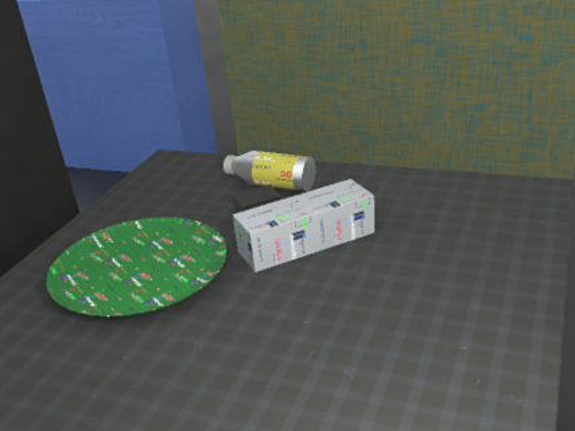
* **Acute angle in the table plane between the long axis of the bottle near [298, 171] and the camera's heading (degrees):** 62
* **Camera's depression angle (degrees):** 28
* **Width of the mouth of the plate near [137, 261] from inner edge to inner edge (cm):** 23
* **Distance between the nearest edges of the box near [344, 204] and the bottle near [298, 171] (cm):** 9
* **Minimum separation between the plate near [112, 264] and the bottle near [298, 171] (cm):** 14
